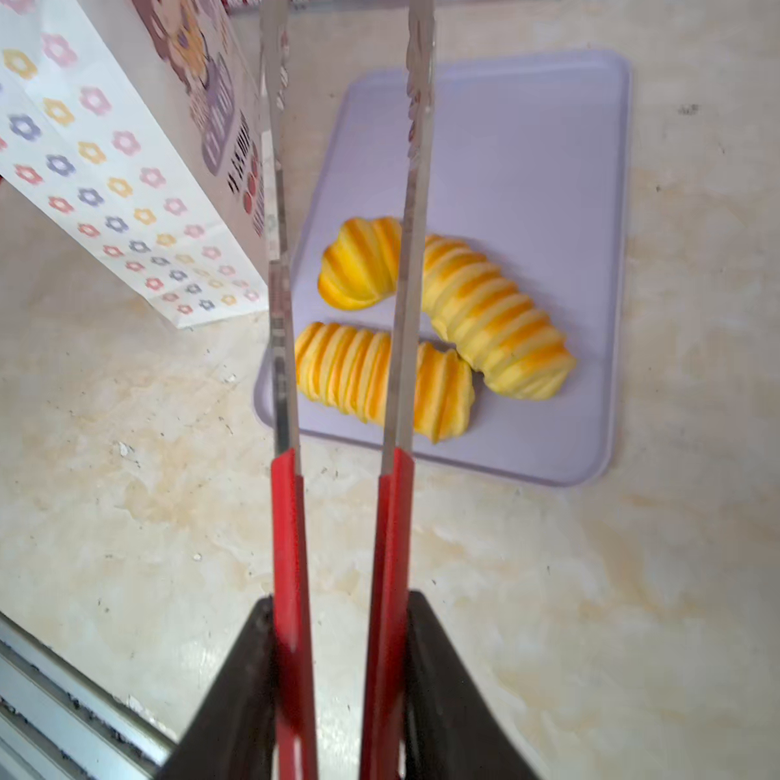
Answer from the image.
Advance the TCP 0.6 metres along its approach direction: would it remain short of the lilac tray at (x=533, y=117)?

no

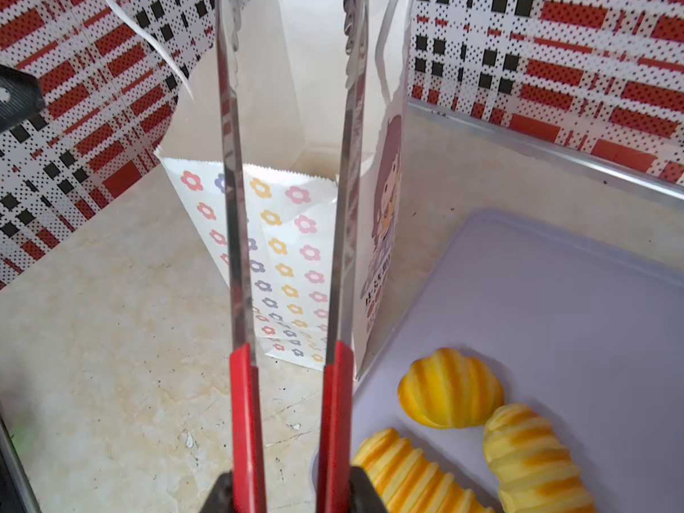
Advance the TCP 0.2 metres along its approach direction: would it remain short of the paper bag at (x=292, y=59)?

yes

